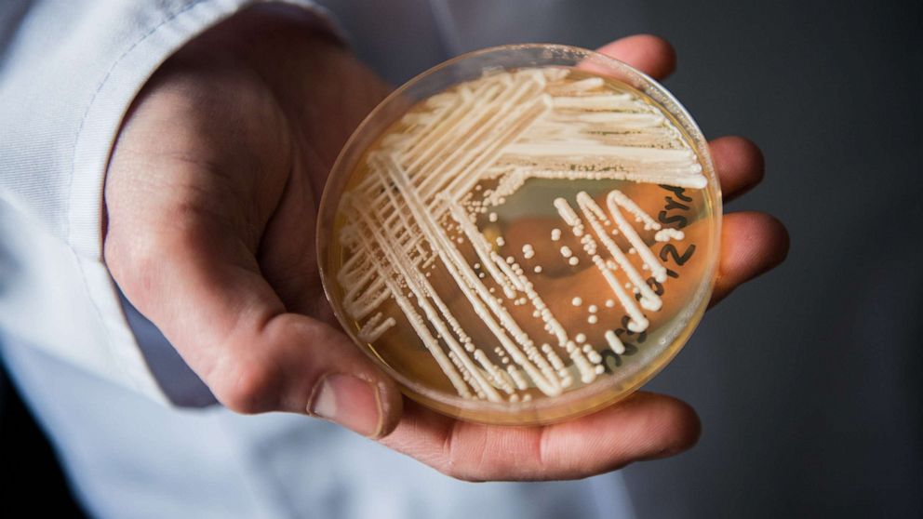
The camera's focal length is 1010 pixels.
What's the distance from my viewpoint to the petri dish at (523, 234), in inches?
about 8.7 in

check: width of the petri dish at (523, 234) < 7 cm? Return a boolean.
false

